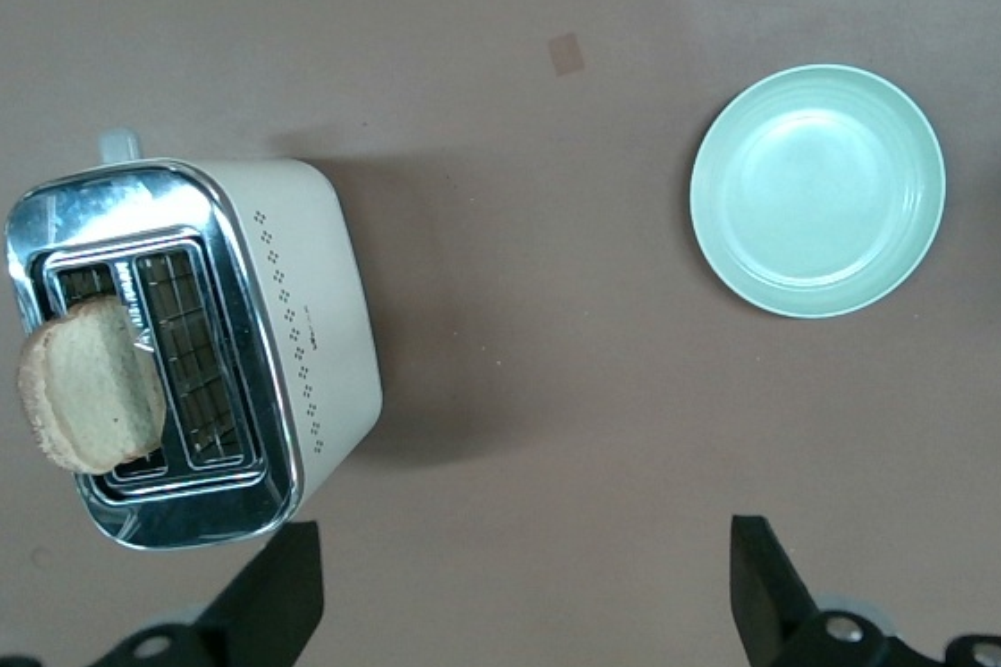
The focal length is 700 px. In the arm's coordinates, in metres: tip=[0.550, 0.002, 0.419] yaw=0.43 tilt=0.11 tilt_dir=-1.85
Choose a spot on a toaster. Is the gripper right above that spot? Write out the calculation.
Toaster: pixel (224, 256)
Where the gripper would land: (598, 259)
Offset right in the image ≈ -0.216 m
Offset up in the image ≈ 0.032 m
Image right, in the arm's axes = (cos(yaw), sin(yaw)) = (cos(0.43), sin(0.43)) = (0.909, 0.417)
Image up, in the arm's axes = (-sin(yaw), cos(yaw)) = (-0.417, 0.909)
Move = offset right × image right + offset up × image up = -0.216 × (0.909, 0.417) + 0.032 × (-0.417, 0.909) = (-0.210, -0.061) m
Goal = tip + move = (0.550, 0.002) + (-0.210, -0.061) = (0.340, -0.059) m
Distance to move = √((-0.210)² + (-0.061)²) = 0.219 m
Lined up (within 0.02 m)? 0.219 ≥ 0.02, so no
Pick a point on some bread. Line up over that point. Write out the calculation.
Bread: pixel (93, 403)
Where the gripper would land: (598, 259)
Offset right in the image ≈ -0.296 m
Offset up in the image ≈ -0.052 m
Image right, in the arm's axes = (cos(yaw), sin(yaw)) = (cos(0.43), sin(0.43)) = (0.909, 0.417)
Image up, in the arm's axes = (-sin(yaw), cos(yaw)) = (-0.417, 0.909)
Move = offset right × image right + offset up × image up = -0.296 × (0.909, 0.417) + (-0.052) × (-0.417, 0.909) = (-0.247, -0.171) m
Goal = tip + move = (0.550, 0.002) + (-0.247, -0.171) = (0.303, -0.169) m
Distance to move = √((-0.247)² + (-0.171)²) = 0.300 m
Lined up before moving (within 0.02 m)? 0.300 ≥ 0.02, so no
